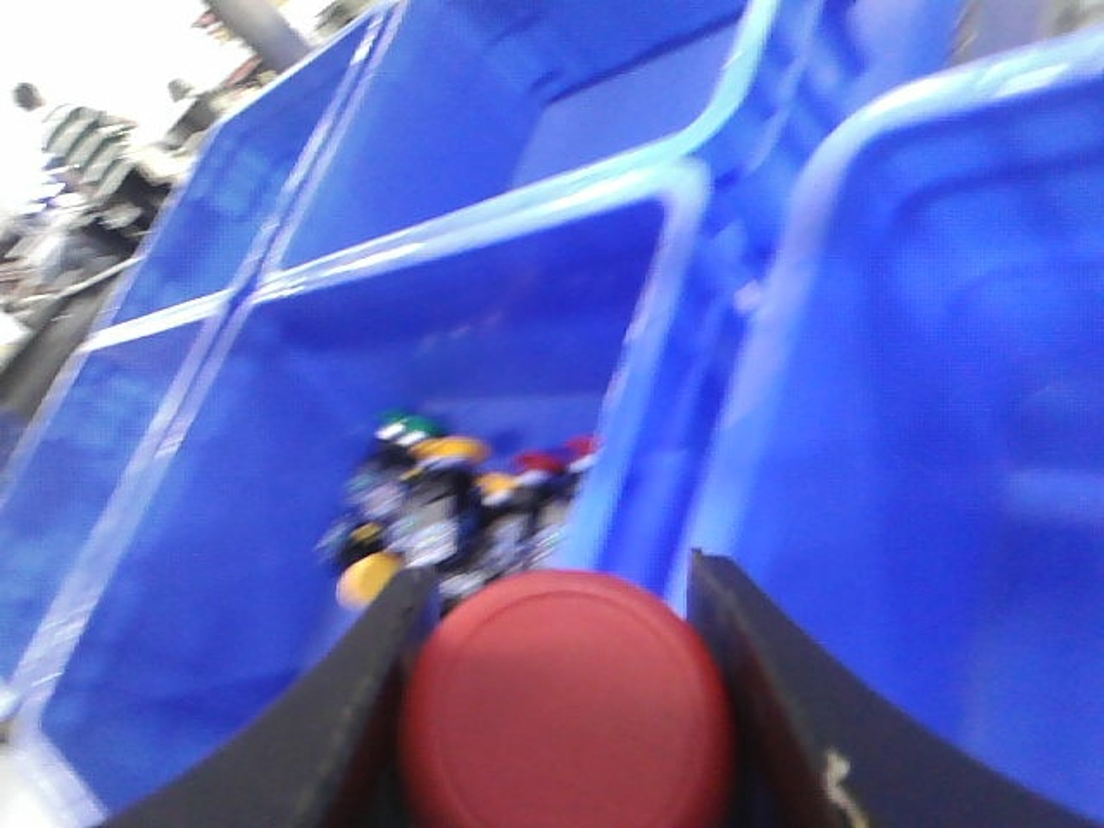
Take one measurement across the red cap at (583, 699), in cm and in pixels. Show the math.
Physical size: about 3.3 cm
Edges: (406, 699), (725, 699)
Apparent size = 725 - 406 = 319 px
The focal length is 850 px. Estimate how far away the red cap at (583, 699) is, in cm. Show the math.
Distance from the camera = focal length * physical size / apparent size = 850 * 3.3 / 319 = 8.8 cm
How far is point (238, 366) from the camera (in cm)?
60.8
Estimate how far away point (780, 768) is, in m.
0.08
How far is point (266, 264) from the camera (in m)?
0.68
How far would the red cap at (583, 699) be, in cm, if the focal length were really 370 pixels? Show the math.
Distance from the camera = focal length * physical size / apparent size = 370 * 3.3 / 319 = 3.8 cm
